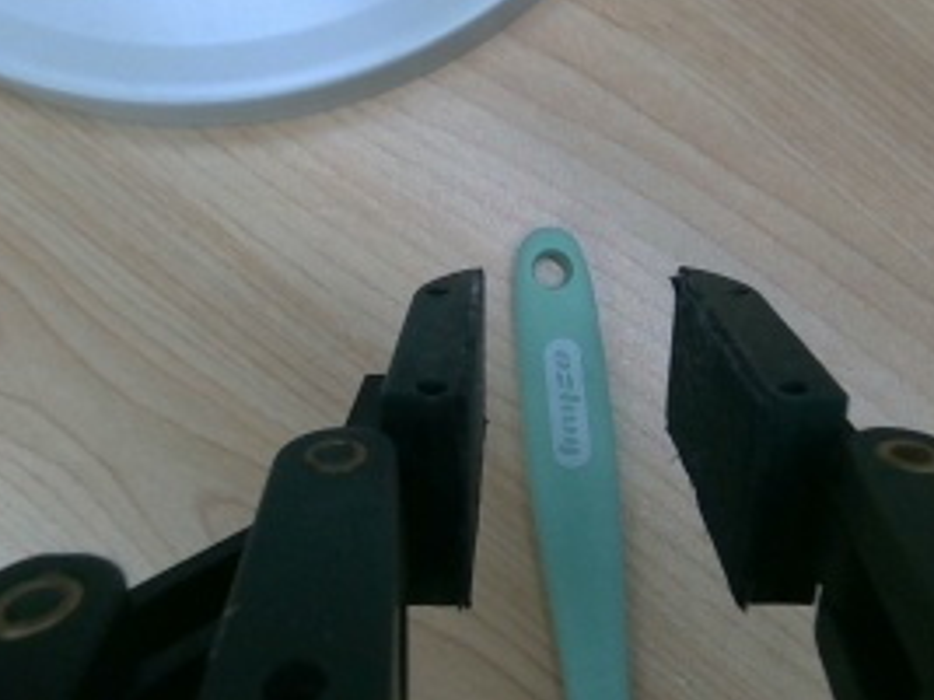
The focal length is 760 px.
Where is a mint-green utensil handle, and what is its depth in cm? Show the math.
Pixel: (561, 355)
Edge pixels: (528, 471), (615, 462)
Span in pixels = sqrt((615 - 528)**2 + (471 - 462)**2) = 87 px
Physical span ~ 1.7 cm
Distance = focal length * physical span / span in pixels = 760 * 1.7 / 87 = 14.9 cm
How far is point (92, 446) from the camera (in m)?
0.151
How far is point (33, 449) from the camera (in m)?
0.150
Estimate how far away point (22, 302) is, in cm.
15.3
